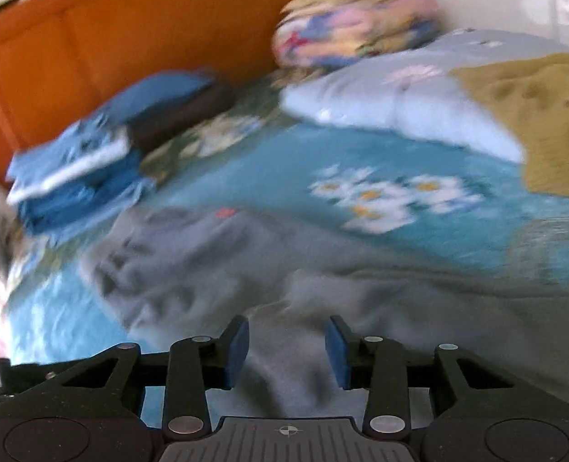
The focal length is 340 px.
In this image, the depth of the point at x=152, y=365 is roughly 0.082 metres.
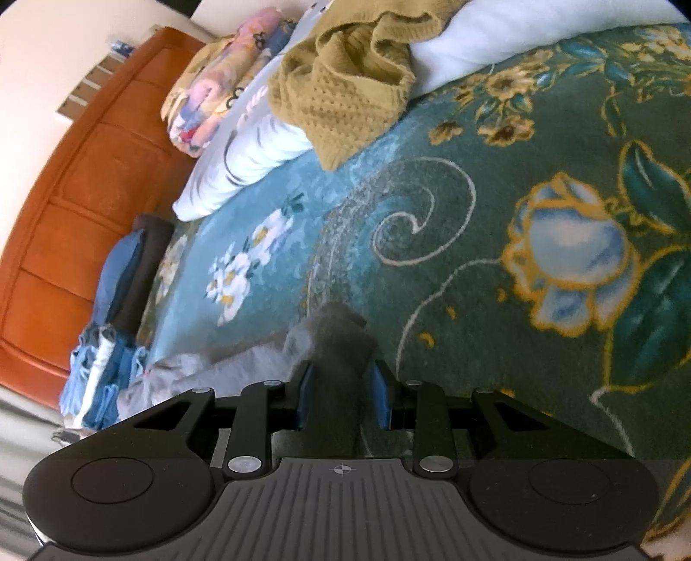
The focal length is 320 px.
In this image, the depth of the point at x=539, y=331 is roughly 0.119 metres.
